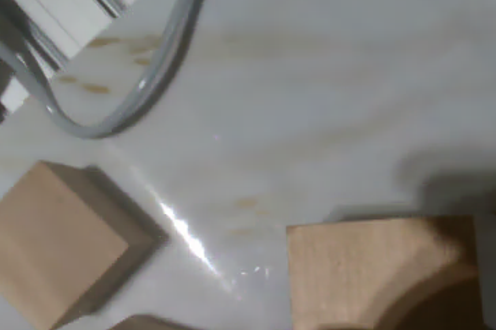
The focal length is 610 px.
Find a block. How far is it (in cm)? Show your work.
Position in the image: (56, 244)
Endpoints: (6, 298), (106, 195)
Size in the image = sqrt((106 - 6)^2 + (298 - 195)^2) = 144 px
Actual size ≈ 7.2 cm
Depth = focal length * actual size / size in the image = 610 * 7.2 / 144 = 30.5 cm
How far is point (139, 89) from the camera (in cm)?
32.6
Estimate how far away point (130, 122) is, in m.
0.351
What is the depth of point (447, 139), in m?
0.347
